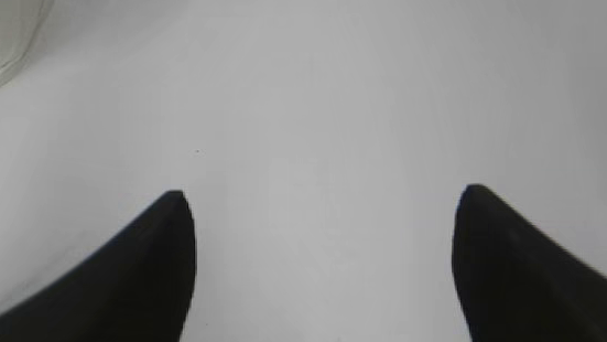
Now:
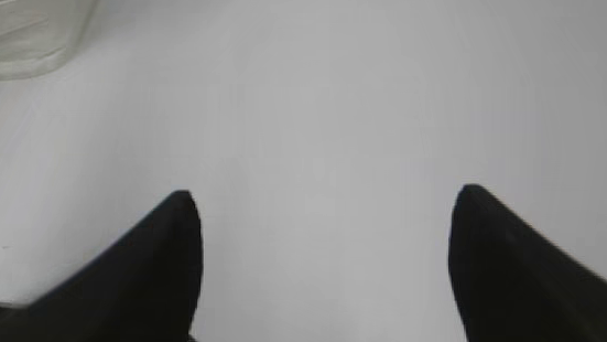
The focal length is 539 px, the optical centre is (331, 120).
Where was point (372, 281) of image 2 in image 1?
[320, 285]
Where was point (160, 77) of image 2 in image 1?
[108, 91]
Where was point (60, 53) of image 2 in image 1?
[4, 67]
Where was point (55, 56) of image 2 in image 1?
[0, 71]
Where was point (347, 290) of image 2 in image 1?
[295, 295]
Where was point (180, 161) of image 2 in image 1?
[127, 173]
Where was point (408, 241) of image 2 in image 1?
[355, 244]
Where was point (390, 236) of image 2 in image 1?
[338, 241]
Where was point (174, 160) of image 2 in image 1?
[121, 172]
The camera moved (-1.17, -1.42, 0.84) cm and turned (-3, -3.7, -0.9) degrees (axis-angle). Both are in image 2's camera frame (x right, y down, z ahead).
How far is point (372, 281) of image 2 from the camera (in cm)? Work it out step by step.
Same point in image 1: (320, 285)
Lens distortion: small
With the camera's turn undone = (320, 285) rotated by (3, 3.7, 0.9) degrees = (352, 255)
Parallax in y = 255 - 281 = -26 px
Pixels from centre = 255 - 120 = 135 px
Depth = (focal length × move down - pixels from centre × move ahead) / parallax = (539 × (-1.42) - 135 × 0.84) / (-26) = (-765.38 - 113.4) / (-26) = -878.78 / (-26) = 33.8 cm
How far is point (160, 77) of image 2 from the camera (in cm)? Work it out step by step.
Same point in image 1: (108, 91)
Lens distortion: small
With the camera's turn undone = (108, 91) rotated by (3, 3.7, 0.9) degrees = (148, 60)
Parallax in y = 60 - 77 = -17 px
Pixels from centre = 60 - 120 = -60 px
Depth = (focal length × move down - pixels from centre × move ahead) / parallax = (539 × (-1.42) - (-60) × 0.84) / (-17) = (-765.38 - (-50.4)) / (-17) = -714.98 / (-17) = 42.1 cm
